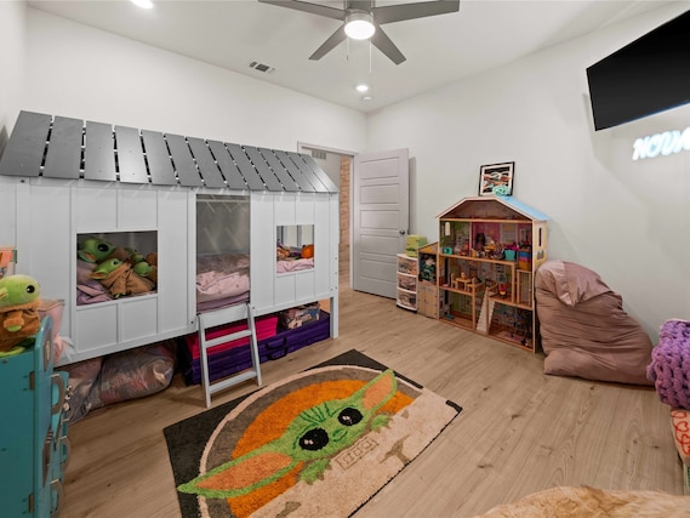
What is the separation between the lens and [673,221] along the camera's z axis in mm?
2298

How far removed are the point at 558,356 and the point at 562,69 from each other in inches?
105

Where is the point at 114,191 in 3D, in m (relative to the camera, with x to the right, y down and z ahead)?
(-1.41, -0.42, 1.91)

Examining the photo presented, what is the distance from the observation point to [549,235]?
9.81 feet

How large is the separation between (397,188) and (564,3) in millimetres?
2420

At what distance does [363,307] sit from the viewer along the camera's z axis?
407 centimetres

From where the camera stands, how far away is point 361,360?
8.43ft

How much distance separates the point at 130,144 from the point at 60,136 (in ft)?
1.16

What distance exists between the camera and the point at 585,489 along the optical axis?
3.74ft

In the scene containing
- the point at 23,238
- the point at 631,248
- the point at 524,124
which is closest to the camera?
the point at 23,238

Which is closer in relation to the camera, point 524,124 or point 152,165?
point 152,165

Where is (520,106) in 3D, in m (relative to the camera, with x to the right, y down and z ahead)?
(1.88, -1.63, 3.12)

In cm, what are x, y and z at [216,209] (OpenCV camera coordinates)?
(-123, -48, 295)

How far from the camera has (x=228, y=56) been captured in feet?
10.6

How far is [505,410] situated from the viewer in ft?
6.27

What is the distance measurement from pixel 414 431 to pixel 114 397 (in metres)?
1.95

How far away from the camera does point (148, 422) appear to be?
190cm

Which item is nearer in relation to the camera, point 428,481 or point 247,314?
point 428,481

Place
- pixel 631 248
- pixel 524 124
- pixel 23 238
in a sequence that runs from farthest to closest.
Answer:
1. pixel 524 124
2. pixel 631 248
3. pixel 23 238

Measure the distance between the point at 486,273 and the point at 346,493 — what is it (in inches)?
108

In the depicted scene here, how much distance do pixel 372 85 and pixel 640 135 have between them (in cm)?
279

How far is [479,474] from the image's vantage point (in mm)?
1448

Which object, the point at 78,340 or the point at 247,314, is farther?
the point at 247,314
